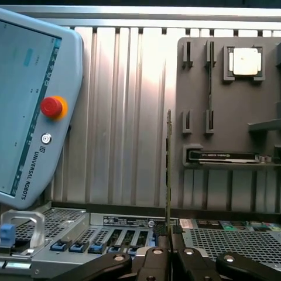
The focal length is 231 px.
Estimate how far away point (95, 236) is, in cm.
33.3
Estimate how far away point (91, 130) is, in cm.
39.2
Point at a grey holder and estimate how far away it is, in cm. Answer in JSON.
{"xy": [234, 129], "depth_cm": 37.3}
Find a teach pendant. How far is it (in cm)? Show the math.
Pixel: (17, 105)
Edge pixels: (26, 16), (26, 207)
Span in pixels = 207 − 16 = 191 px
Physical span ≈ 30.0 cm
Distance = focal length × physical span ÷ span in pixels = 231 × 30.0 ÷ 191 = 36.3 cm
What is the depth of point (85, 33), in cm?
39.3
